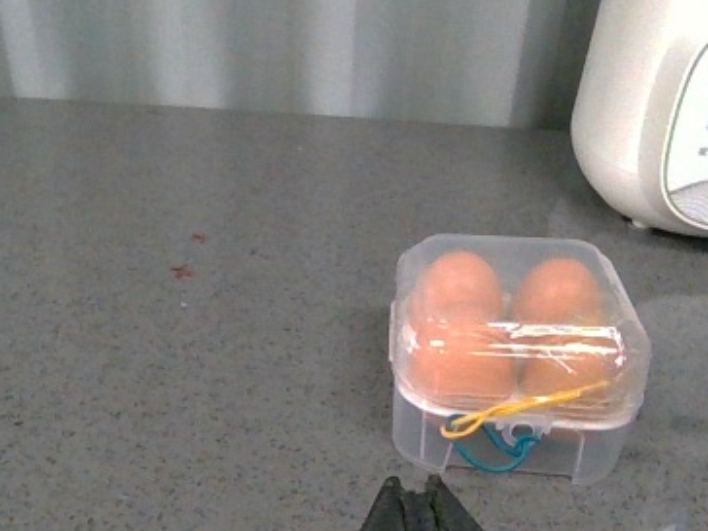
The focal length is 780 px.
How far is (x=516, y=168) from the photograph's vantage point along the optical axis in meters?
0.665

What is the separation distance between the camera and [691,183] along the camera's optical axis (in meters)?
0.497

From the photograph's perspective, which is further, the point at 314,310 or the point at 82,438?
the point at 314,310

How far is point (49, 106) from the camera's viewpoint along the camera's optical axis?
0.752 meters

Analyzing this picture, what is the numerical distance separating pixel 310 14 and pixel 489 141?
19.8cm

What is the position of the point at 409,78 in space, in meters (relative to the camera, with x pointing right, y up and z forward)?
(0.051, 0.172, 0.743)

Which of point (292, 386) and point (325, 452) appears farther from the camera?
point (292, 386)

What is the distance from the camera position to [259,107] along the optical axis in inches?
29.92

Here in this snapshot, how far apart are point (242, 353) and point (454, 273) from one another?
0.114 meters

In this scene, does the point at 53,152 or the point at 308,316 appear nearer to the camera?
the point at 308,316

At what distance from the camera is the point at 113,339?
38.7 cm

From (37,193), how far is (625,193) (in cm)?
41.0

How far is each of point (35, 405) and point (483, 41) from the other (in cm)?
53.7

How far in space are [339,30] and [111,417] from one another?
49.2 centimetres

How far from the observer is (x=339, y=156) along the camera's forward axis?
66.7 centimetres

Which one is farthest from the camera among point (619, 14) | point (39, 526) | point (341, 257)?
point (619, 14)

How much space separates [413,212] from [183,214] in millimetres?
160

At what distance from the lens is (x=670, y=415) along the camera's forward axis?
0.360 meters

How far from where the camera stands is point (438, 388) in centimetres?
30.2

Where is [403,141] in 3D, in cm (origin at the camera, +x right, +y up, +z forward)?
(4.4, 11.1, 71.9)

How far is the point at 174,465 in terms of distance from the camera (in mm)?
305

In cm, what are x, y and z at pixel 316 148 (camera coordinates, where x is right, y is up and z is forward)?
(-3.3, 10.0, 68.6)

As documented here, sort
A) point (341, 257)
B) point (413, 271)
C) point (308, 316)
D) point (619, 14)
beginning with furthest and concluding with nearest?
point (619, 14) > point (341, 257) > point (308, 316) > point (413, 271)
